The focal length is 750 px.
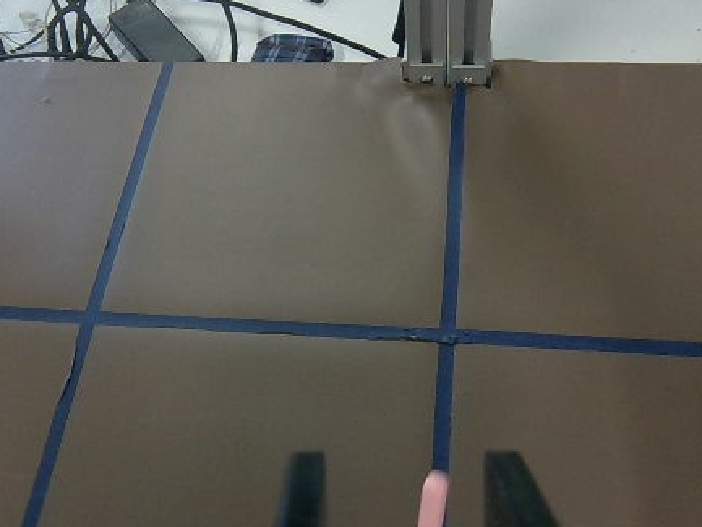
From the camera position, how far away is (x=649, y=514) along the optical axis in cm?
42.7

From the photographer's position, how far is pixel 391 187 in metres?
0.55

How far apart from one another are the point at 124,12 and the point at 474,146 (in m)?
0.41

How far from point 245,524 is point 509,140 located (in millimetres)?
322

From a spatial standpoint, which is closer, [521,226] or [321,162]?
[521,226]

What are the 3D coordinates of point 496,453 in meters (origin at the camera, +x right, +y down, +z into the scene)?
(0.086, 0.112, 0.451)

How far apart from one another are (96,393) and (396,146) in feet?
0.90

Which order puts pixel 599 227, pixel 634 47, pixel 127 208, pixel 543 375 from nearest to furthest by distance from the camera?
pixel 543 375, pixel 599 227, pixel 127 208, pixel 634 47

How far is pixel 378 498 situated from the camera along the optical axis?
446 mm

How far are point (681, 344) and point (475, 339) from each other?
0.13 meters

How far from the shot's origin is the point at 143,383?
19.51 inches

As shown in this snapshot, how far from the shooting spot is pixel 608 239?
0.51m

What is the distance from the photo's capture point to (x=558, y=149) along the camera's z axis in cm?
55.0

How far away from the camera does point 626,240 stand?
509 millimetres

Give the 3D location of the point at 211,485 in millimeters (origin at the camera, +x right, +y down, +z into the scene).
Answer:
(-84, 133, 460)

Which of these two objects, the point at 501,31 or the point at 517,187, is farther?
the point at 501,31

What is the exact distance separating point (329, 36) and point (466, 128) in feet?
0.68

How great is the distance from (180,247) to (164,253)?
1.2cm

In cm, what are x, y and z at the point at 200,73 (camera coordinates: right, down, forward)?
(-12.6, -15.9, 62.4)

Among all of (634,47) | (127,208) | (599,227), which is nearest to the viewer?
(599,227)

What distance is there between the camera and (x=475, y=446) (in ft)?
1.49

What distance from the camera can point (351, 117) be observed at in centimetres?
58.4
